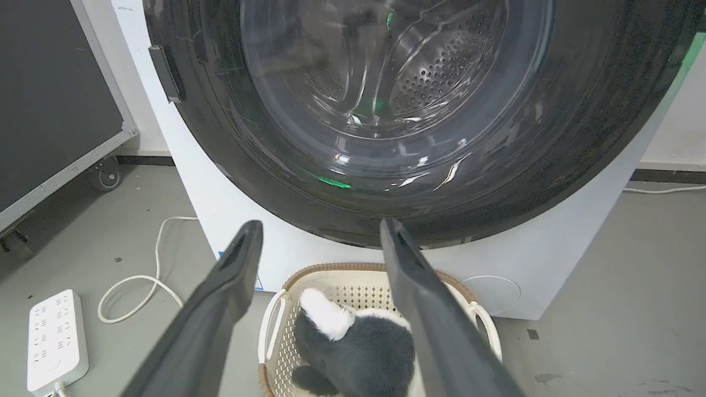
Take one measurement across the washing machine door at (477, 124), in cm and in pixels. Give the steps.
Real span ≈ 47.1 cm
Endpoints: (186, 124), (645, 124)
Span in pixels = 645 - 186 = 459 px
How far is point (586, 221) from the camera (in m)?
0.370
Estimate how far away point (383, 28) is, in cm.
31.6
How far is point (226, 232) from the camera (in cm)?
51.5
